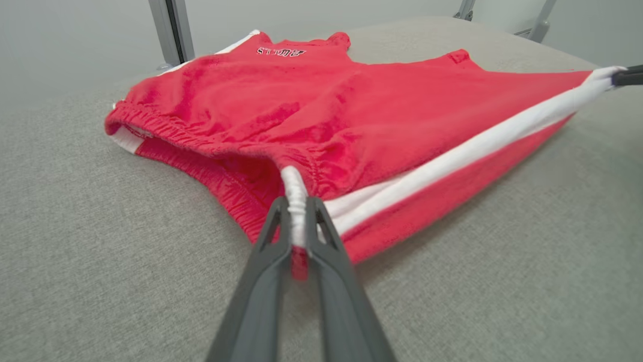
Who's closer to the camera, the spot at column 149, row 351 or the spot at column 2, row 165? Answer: The spot at column 149, row 351 is in front.
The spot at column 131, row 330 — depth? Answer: That's 12.6 centimeters.
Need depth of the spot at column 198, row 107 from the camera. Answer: Maybe 21.7 centimeters.
